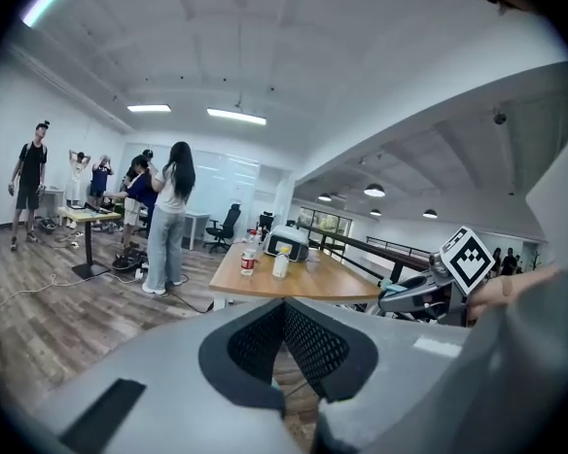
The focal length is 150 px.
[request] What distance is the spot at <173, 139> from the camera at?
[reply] 3.27 m
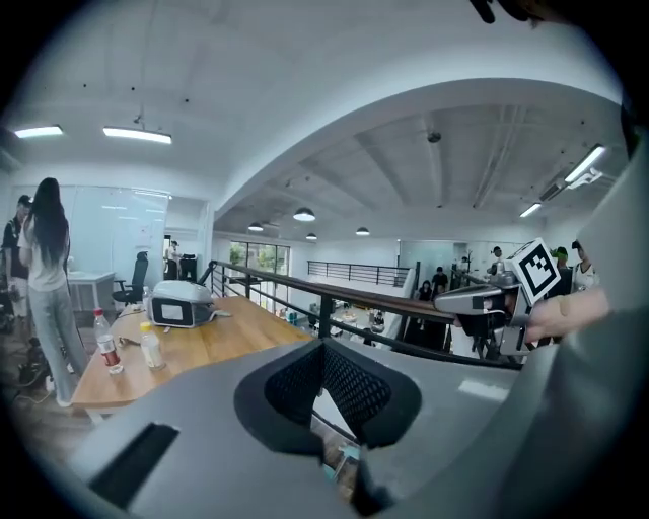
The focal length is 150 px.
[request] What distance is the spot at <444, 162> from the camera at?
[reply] 2.70 m
